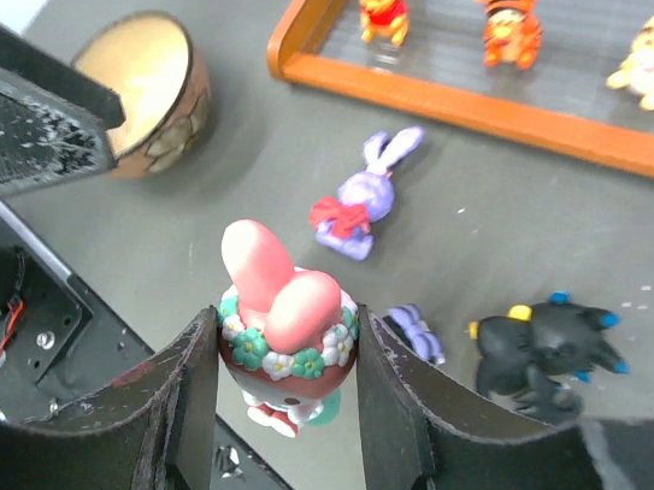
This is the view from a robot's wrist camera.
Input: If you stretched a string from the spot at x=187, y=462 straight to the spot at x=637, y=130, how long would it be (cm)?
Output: Approximately 28.7 centimetres
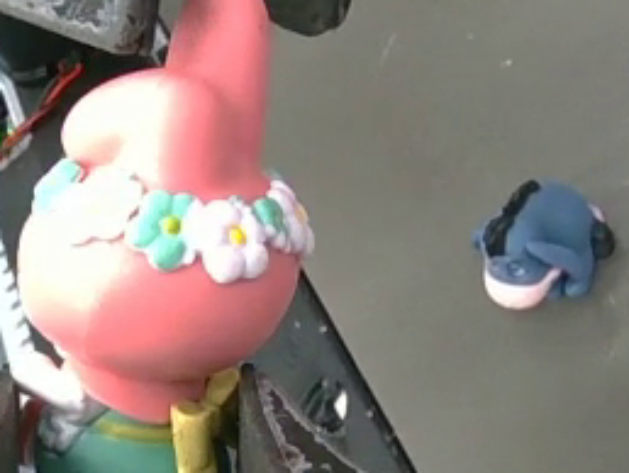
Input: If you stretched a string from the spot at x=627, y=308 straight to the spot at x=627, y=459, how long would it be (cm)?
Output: Approximately 4.6 centimetres
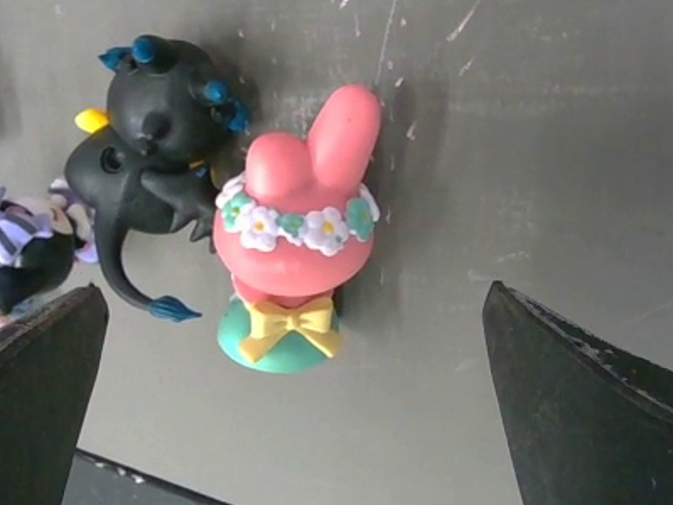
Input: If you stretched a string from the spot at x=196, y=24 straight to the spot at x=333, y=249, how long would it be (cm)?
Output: Approximately 9.4 centimetres
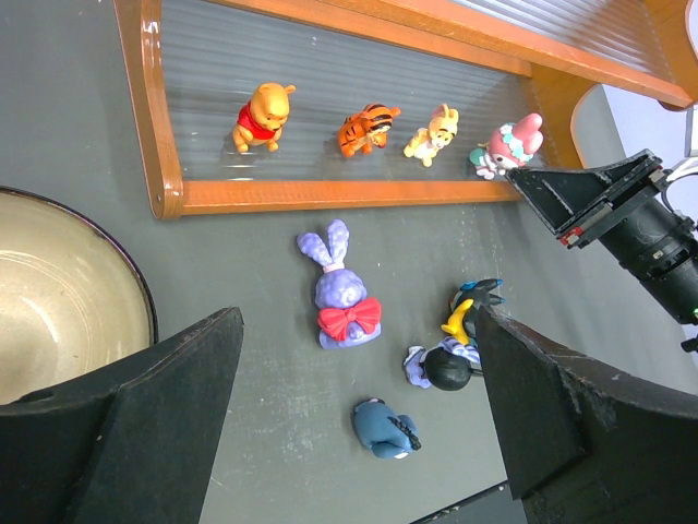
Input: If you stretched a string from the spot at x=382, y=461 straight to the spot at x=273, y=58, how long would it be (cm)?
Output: Approximately 32.5 centimetres
